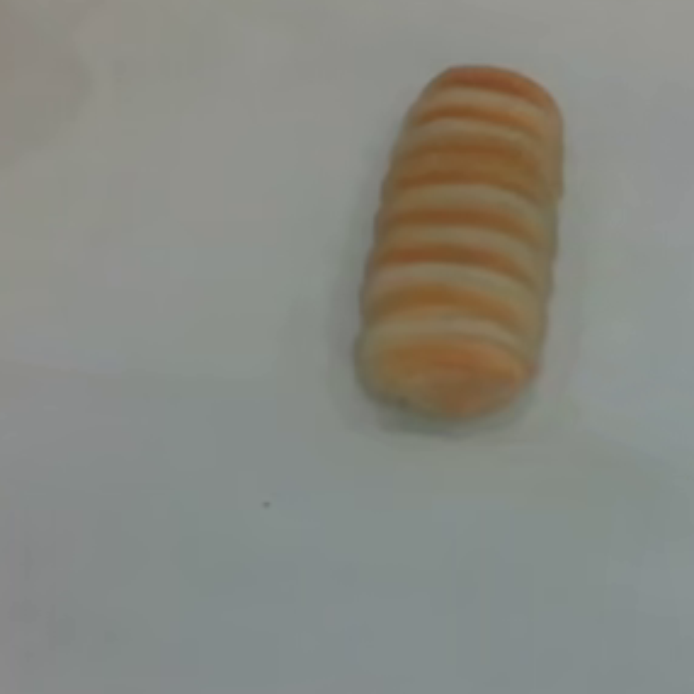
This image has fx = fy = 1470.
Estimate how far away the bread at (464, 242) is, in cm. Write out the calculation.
Physical size ≈ 6.2 cm
Edge pixels: (377, 232), (555, 254)
Size in pixels = √((555 − 377)² + (254 − 232)²) = 179 px
Distance from the camera = focal length × physical size / size in pixels = 1470 × 6.2 / 179 = 50.9 cm
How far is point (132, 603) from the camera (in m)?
0.466
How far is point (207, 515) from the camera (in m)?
0.483
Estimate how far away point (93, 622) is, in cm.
46.1
